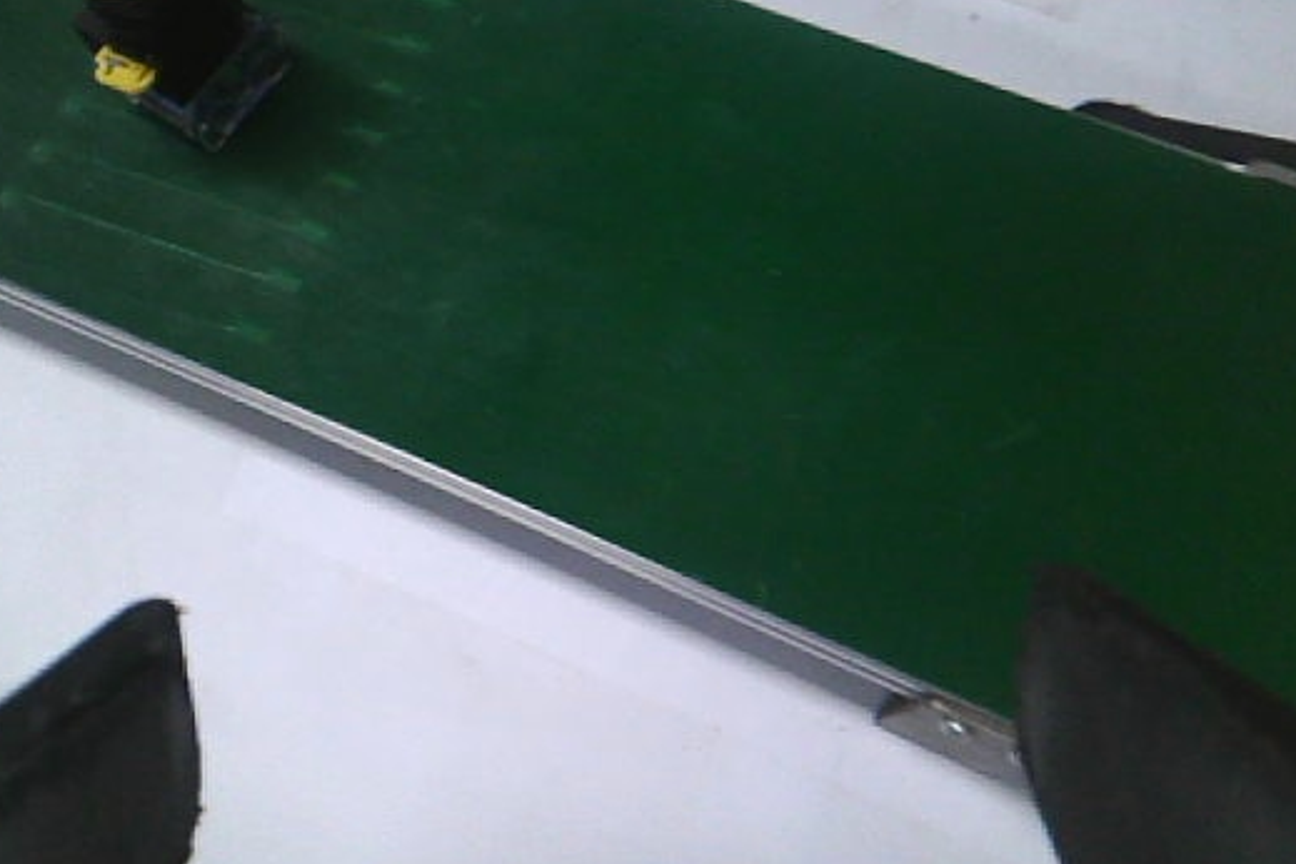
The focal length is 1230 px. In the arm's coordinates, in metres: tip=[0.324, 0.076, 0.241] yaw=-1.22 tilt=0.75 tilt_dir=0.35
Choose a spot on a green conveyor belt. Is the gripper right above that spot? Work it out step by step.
Green conveyor belt: pixel (832, 323)
Going straight down, the gripper lands at: (623, 791)
Error right in the image ≈ 0.053 m
Error up in the image ≈ 0.100 m
Image right, in the arm's axes = (cos(yaw), sin(yaw)) = (cos(-1.22), sin(-1.22)) = (0.344, -0.939)
Image up, in the arm's axes = (-sin(yaw), cos(yaw)) = (0.939, 0.344)
Move = error right × image right + error up × image up = 0.053 × (0.344, -0.939) + 0.100 × (0.939, 0.344) = (0.112, -0.015) m
New position = tip + move = (0.324, 0.076) + (0.112, -0.015) = (0.436, 0.061) m
Length of the move = √(0.112² + (-0.015)²) = 0.113 m
Lined up (within 0.02 m)? 0.113 ≥ 0.02, so no
